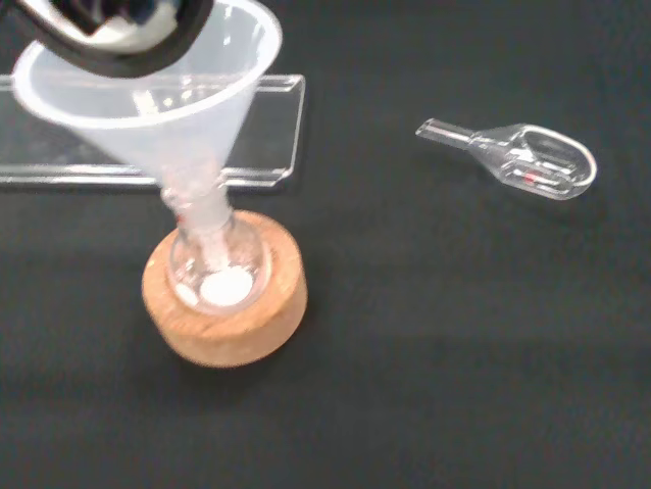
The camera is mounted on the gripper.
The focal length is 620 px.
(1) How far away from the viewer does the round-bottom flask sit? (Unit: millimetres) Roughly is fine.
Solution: roughly 299 mm
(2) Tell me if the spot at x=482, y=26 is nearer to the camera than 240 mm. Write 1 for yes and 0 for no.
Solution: 0
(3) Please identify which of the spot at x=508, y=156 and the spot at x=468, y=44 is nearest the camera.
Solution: the spot at x=508, y=156
